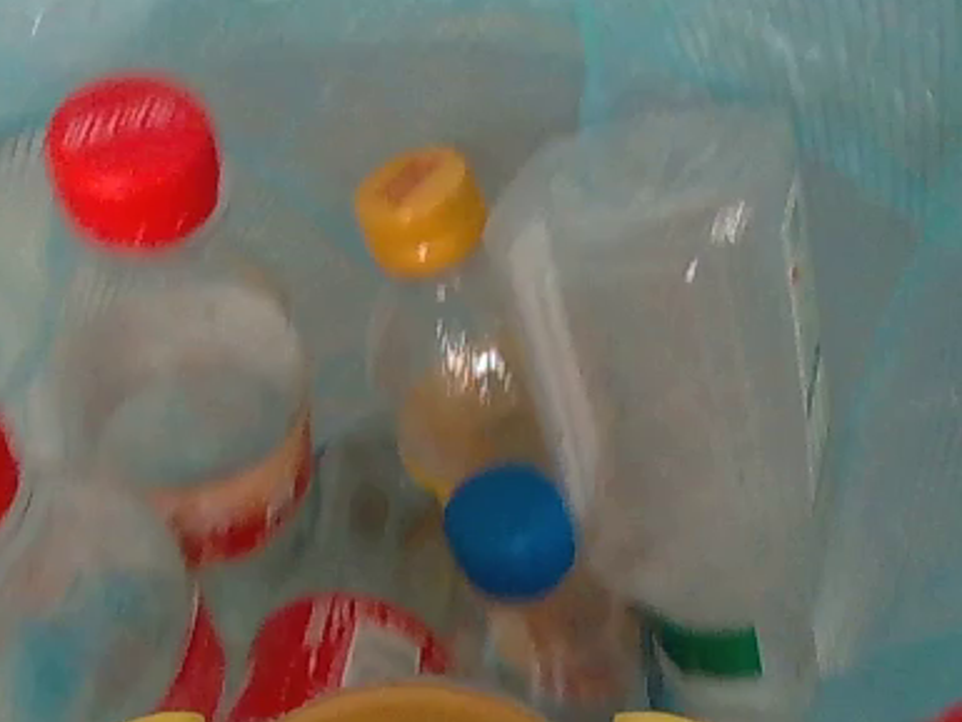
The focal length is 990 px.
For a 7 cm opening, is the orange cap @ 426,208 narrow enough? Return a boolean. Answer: true
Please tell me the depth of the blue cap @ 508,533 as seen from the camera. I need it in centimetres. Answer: Approximately 22.6 cm.
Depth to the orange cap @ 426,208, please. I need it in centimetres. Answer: Roughly 23.5 cm.
